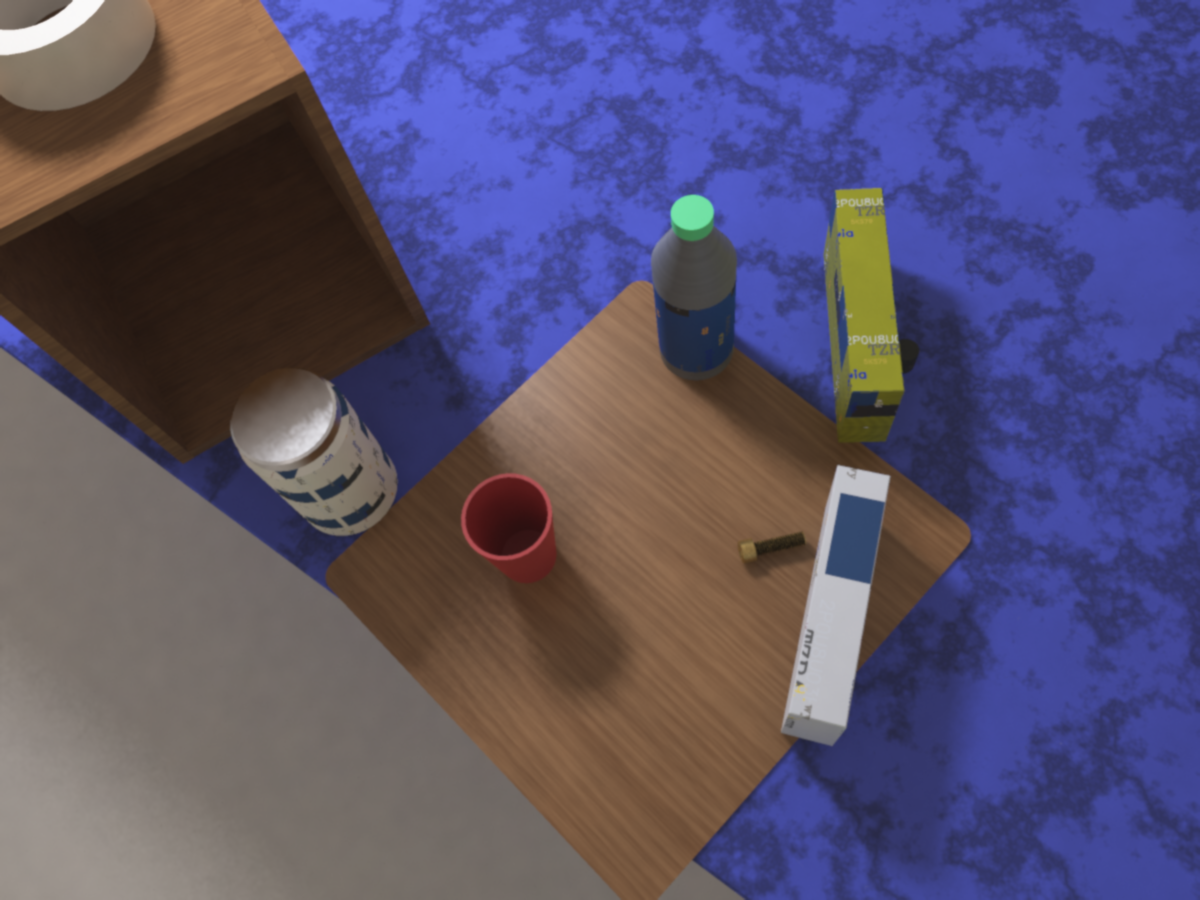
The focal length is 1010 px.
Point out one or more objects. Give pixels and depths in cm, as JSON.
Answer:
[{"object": "jar", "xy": [314, 450], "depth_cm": 71.9}, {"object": "cup", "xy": [511, 526], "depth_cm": 82.2}]

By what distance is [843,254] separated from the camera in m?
0.805

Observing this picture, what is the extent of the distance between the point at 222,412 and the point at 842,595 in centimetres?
56.1

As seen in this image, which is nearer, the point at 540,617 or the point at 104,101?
the point at 104,101

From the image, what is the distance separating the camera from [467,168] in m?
1.001

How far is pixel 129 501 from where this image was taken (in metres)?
1.938

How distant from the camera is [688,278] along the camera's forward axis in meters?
0.746

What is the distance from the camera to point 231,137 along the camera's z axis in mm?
1014

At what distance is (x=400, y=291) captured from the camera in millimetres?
872

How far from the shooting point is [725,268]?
75.1cm

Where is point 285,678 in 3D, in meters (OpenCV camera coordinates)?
(-0.549, 0.399, 1.766)

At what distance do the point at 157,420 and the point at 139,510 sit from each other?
119.7 centimetres

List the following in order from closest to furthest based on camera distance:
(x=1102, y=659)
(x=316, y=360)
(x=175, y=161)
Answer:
(x=1102, y=659), (x=316, y=360), (x=175, y=161)

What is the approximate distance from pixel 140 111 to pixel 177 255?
354mm

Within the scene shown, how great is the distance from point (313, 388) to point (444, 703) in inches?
10.33

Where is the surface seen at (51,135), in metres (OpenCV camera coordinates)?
(-0.351, -0.201, 0.647)

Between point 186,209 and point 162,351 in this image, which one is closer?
point 162,351

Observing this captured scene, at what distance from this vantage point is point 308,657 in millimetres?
1777
